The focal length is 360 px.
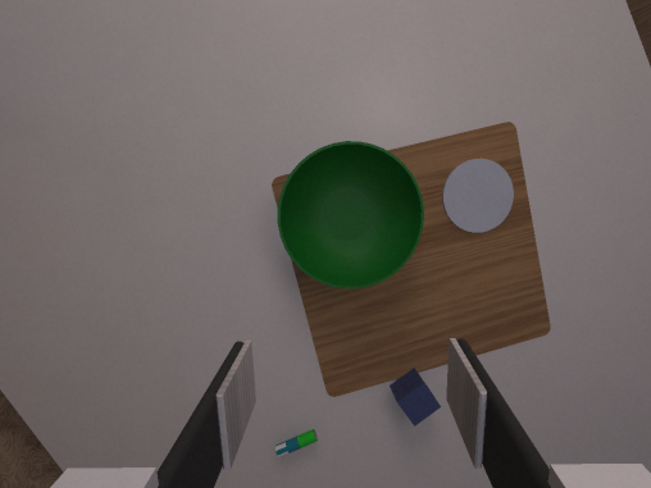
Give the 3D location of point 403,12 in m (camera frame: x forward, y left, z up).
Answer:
(0.395, -0.089, 0.263)

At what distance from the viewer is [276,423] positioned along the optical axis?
0.453 m

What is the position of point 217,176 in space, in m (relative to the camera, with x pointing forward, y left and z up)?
(0.409, 0.120, 0.077)

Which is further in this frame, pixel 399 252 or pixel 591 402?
pixel 591 402

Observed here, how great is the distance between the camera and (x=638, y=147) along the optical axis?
1.415ft

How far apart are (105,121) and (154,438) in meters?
0.368

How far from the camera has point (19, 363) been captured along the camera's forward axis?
0.426 meters

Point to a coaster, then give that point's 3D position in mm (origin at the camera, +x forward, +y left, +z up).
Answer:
(477, 195), at (423, -185, 59)

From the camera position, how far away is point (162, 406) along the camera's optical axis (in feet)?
1.450

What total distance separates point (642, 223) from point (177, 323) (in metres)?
0.596

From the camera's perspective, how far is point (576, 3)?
0.403 metres

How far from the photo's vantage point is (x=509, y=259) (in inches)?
17.33

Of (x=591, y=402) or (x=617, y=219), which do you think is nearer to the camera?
(x=617, y=219)

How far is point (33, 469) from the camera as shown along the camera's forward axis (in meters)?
0.497

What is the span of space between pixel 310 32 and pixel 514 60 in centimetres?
24.2

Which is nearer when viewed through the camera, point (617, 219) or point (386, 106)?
point (386, 106)

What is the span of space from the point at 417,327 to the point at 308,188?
0.712 ft

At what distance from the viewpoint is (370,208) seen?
41.8 cm

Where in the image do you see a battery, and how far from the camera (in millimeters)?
(296, 443), 444 millimeters

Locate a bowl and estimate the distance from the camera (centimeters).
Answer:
(350,214), 41.7 centimeters

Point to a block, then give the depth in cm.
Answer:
[414, 397], 41.7 cm
